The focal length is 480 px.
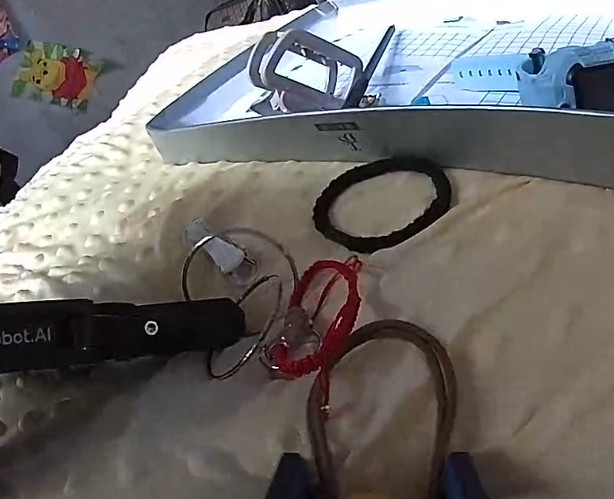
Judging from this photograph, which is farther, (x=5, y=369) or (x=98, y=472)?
(x=98, y=472)

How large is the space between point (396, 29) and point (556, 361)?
1.102ft

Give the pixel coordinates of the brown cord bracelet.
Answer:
(443, 379)

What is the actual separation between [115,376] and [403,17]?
1.221 feet

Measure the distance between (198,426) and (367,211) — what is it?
4.15 inches

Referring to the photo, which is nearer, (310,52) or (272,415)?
(272,415)

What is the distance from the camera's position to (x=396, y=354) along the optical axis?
133 mm

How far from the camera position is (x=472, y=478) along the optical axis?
3.51 inches

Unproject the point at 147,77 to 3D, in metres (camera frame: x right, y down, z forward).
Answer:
(-0.250, -0.274, 0.693)

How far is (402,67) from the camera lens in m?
0.30

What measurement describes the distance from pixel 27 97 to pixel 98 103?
0.34 meters

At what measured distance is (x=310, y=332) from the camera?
0.511 feet

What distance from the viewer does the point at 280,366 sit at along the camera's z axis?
0.482 feet

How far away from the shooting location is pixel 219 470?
0.12 m

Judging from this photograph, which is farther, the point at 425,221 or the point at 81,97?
the point at 81,97

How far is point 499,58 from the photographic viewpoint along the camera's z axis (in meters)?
0.22

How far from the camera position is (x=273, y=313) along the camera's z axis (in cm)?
17.2

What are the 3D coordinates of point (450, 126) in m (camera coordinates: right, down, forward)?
(0.053, -0.049, 0.177)
